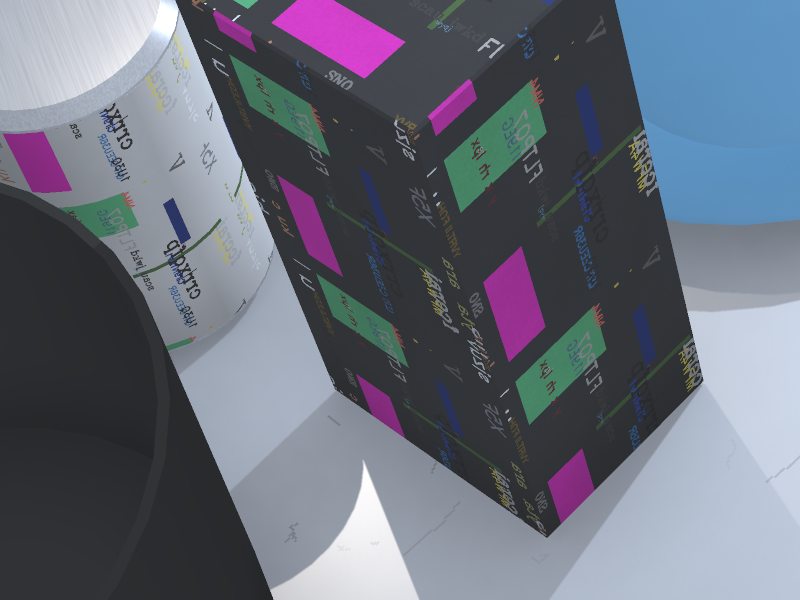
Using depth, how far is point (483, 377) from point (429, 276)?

3.6 cm

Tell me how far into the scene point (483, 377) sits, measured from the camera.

68.3 cm

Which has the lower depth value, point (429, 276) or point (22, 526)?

point (429, 276)

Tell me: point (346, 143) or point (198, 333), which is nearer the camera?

point (346, 143)

